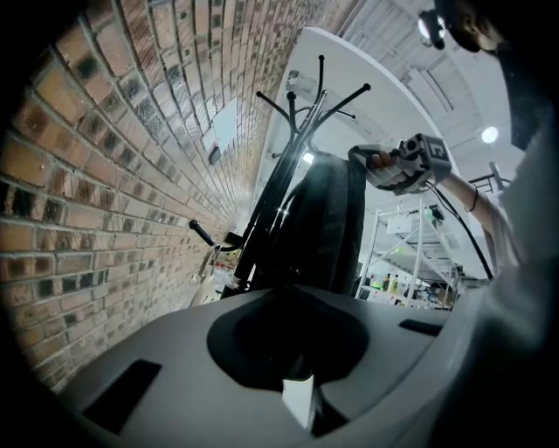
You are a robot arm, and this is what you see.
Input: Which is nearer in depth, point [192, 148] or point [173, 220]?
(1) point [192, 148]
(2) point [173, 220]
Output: 1
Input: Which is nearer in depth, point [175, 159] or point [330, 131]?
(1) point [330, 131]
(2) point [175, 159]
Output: 2
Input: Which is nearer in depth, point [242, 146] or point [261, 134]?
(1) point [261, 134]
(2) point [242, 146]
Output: 2
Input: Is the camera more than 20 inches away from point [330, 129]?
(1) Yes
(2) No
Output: 1
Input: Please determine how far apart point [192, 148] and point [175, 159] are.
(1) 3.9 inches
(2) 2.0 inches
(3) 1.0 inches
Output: 1
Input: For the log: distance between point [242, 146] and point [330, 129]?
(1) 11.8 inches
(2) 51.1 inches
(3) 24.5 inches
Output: 2
